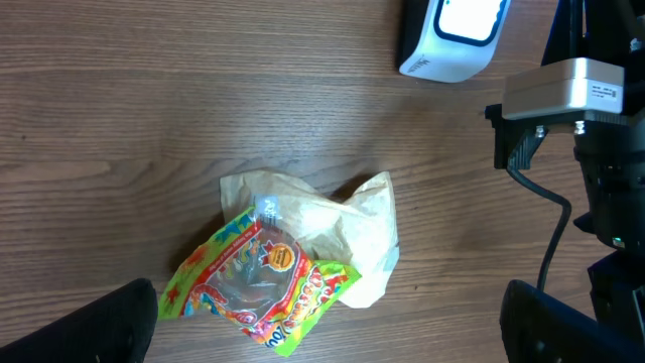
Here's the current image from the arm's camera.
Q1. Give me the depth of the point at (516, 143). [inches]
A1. Close to 7.2 in.

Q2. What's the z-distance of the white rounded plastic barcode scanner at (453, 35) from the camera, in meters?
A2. Depth: 0.330 m.

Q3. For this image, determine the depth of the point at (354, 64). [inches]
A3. Close to 14.8 in.

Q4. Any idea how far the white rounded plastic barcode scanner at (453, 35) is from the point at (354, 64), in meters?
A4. Looks like 0.107 m.

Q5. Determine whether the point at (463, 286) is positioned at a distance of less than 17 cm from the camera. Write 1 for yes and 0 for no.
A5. 0

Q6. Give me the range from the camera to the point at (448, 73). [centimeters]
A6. Close to 37.6 cm.

